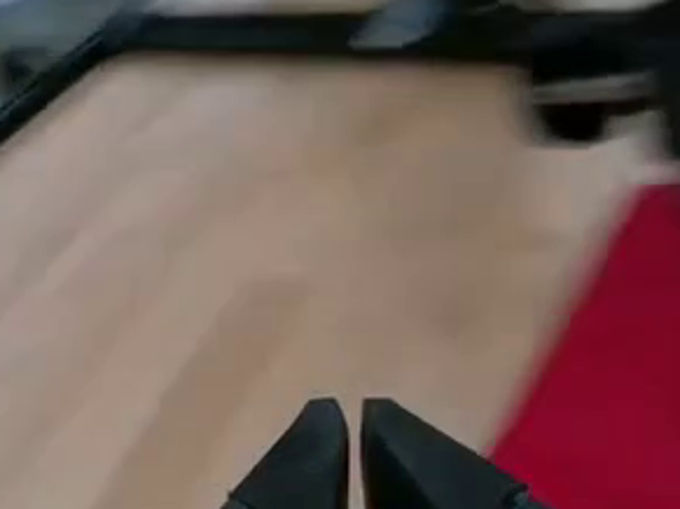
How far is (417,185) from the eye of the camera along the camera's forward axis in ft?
1.753

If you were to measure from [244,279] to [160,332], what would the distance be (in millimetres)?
64

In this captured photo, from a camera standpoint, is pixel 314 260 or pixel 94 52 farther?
pixel 94 52

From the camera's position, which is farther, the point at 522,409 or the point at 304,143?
the point at 304,143

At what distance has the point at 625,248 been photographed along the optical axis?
1.494 ft

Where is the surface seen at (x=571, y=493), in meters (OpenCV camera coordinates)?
(0.100, 0.105, 0.331)

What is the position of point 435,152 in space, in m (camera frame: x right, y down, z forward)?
(0.068, -0.072, 0.564)

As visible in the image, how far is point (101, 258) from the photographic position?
20.07 inches

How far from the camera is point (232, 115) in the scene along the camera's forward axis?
0.642 meters

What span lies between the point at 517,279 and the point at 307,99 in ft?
0.918

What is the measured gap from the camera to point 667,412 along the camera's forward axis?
36.0cm

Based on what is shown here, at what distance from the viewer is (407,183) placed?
0.536 metres

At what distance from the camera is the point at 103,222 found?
542 millimetres

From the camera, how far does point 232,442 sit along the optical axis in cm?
37.8

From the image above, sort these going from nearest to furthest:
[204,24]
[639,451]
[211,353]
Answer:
[639,451] < [211,353] < [204,24]

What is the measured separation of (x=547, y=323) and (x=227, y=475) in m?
0.190

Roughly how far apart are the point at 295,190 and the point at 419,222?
0.322 ft

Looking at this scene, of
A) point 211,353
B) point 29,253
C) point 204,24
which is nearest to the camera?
point 211,353

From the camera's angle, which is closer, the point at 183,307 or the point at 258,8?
the point at 183,307

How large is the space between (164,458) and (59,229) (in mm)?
237

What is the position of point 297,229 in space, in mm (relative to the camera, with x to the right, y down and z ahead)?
(-29, -16, 509)

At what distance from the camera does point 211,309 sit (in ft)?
1.499

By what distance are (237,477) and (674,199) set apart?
315mm
